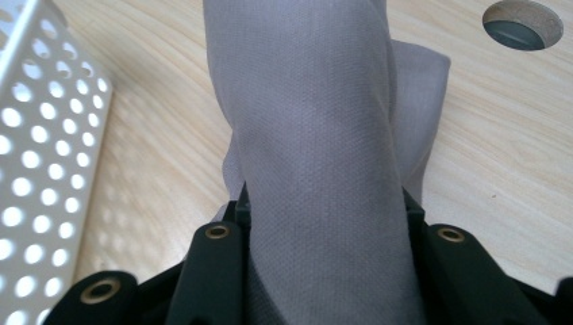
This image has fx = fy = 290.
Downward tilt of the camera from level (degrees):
65 degrees
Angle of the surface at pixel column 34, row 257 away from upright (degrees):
3 degrees
